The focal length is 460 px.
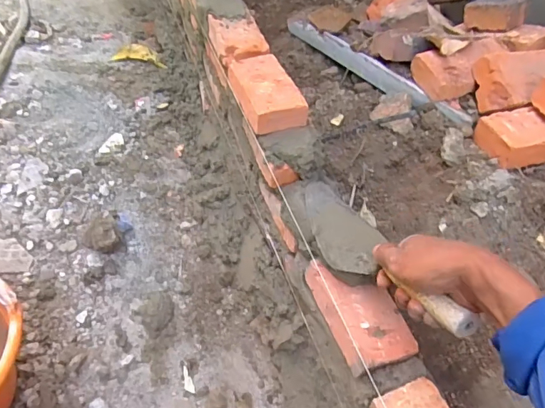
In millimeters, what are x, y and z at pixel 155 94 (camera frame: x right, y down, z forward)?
(-265, -247, 1031)

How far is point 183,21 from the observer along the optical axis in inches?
39.63

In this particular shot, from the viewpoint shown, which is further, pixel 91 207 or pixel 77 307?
pixel 91 207

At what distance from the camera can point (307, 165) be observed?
25.57 inches

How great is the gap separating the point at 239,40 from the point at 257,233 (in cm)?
32.7

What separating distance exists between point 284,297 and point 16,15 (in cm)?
110.6

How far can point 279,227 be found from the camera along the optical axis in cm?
70.8

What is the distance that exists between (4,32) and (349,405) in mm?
1181

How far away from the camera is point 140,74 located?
3.542ft

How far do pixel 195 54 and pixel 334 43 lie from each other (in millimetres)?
315

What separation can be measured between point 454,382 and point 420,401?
0.281ft

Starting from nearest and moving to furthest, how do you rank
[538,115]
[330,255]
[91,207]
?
[330,255], [538,115], [91,207]

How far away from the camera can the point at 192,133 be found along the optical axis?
3.102 feet

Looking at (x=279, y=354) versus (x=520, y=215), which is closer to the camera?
(x=520, y=215)

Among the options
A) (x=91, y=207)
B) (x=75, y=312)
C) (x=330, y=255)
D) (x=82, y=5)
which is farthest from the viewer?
(x=82, y=5)

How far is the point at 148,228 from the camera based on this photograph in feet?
2.705

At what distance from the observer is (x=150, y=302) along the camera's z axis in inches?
28.00

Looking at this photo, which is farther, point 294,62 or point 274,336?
point 294,62

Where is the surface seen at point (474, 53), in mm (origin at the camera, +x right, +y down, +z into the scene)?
(315, -235, 712)

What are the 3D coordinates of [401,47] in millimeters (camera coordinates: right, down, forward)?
(204, -247, 721)

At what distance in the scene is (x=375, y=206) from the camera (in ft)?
2.325

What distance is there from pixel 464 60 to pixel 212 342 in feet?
1.888

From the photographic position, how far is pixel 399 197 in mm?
688
